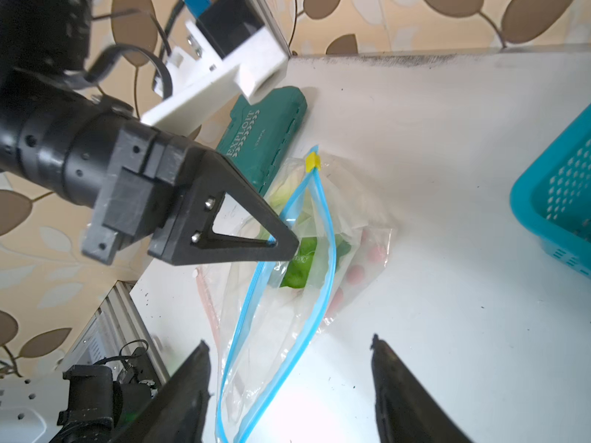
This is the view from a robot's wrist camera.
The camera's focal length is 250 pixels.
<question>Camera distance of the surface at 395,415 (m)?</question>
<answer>0.065 metres</answer>
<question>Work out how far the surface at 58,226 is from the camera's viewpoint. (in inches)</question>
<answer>20.2 inches</answer>
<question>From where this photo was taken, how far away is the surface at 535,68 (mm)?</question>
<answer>365 millimetres</answer>
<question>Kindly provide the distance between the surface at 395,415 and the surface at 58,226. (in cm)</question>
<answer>70.1 centimetres</answer>
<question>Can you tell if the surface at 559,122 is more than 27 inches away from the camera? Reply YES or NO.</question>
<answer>NO</answer>
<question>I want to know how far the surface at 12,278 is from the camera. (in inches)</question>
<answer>19.2 inches</answer>
